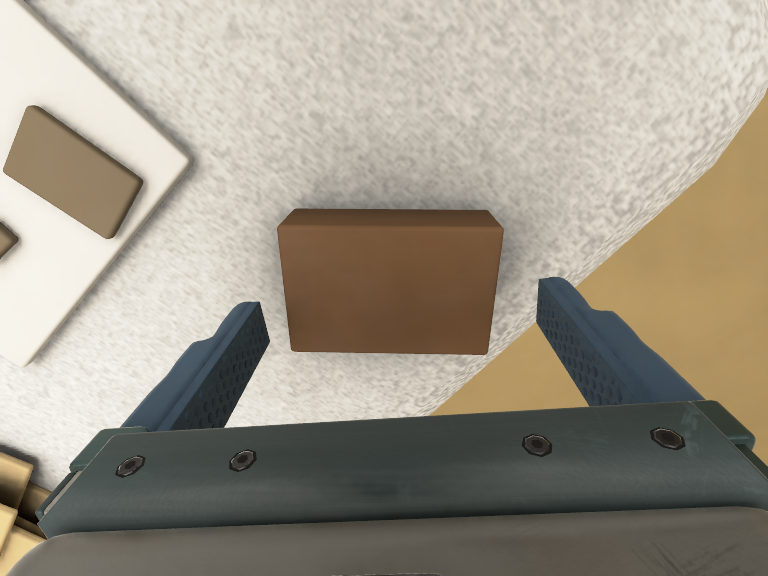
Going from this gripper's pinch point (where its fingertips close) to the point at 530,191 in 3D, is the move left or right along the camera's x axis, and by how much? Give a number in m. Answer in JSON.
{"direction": "right", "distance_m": 0.060}

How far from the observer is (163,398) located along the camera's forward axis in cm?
10.9

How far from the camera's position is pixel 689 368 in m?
1.14

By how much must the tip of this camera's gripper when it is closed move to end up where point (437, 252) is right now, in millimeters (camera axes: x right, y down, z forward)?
(16, -24, -4)

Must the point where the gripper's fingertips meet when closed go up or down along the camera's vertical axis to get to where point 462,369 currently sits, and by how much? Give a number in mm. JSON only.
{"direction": "down", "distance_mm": 38}

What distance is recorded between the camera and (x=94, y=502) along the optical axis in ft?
0.21

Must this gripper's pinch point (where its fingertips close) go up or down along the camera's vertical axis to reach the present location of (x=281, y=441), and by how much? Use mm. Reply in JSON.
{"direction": "down", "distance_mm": 19}

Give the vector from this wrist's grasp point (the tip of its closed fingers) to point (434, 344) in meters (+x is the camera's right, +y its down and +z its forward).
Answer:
(0.017, 0.016, 0.014)

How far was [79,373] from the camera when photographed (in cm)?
22.8

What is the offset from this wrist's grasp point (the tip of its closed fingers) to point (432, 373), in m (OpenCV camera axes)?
(0.022, 0.039, 0.065)

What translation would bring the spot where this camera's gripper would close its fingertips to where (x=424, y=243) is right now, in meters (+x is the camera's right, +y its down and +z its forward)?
(0.010, -0.027, -0.005)

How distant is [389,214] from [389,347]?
59 millimetres

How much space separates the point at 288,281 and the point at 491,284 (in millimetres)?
84

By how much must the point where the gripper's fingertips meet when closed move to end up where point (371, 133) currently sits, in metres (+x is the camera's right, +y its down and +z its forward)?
(-0.011, -0.075, 0.006)

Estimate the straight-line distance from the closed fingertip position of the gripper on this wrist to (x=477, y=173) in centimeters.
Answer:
7.1

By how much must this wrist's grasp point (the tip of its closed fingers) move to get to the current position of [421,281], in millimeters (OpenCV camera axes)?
(10, -12, 2)

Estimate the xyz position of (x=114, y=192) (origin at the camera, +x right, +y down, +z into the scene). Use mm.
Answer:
(-114, -41, 170)

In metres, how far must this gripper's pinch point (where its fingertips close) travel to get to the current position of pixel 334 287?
0.03

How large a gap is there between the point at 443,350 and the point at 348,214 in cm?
7.3

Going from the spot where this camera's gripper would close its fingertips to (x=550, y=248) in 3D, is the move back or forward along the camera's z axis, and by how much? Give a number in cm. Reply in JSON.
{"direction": "forward", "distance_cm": 2.9}
